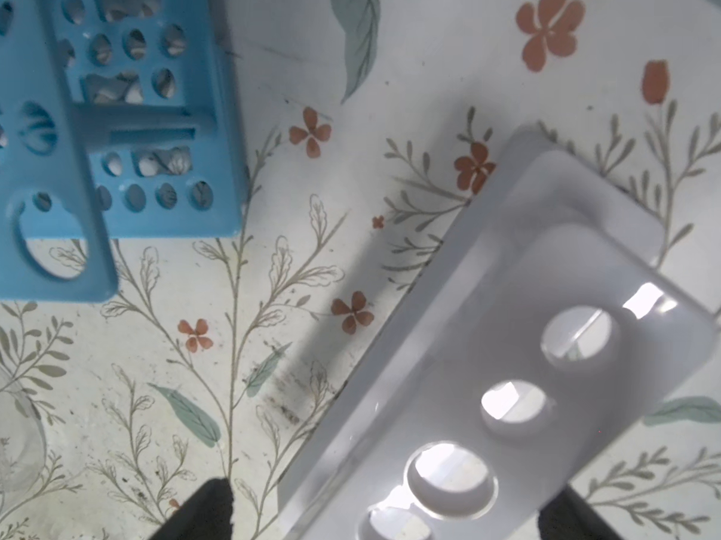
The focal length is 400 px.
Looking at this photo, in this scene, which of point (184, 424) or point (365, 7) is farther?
point (184, 424)

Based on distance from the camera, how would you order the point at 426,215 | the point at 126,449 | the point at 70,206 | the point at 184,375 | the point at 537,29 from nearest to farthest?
1. the point at 70,206
2. the point at 537,29
3. the point at 426,215
4. the point at 184,375
5. the point at 126,449

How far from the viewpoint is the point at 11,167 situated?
0.078 meters

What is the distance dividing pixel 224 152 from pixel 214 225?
0.071 feet

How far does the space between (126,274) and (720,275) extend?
191mm

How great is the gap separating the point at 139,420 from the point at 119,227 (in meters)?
0.084

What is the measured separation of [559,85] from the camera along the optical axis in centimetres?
10.1

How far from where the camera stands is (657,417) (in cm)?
12.1

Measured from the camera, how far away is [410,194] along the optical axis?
0.119 meters

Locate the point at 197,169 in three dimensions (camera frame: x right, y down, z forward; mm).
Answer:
(-48, -28, 122)

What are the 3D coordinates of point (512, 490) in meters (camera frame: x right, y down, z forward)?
(0.034, 0.046, 0.087)

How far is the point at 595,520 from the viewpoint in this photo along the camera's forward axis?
7.3 cm

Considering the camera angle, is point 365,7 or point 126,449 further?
point 126,449

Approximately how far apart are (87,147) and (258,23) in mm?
59

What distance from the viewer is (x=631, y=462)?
127mm

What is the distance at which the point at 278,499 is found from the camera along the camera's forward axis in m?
0.171

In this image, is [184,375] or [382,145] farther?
[184,375]

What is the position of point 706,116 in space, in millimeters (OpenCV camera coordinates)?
(86, -36, 95)

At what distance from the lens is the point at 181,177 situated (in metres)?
0.125

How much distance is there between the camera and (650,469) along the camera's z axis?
4.97 inches

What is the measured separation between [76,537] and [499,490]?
230 mm

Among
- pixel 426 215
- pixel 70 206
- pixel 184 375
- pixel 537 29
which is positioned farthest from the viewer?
pixel 184 375

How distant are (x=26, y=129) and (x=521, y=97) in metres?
0.107
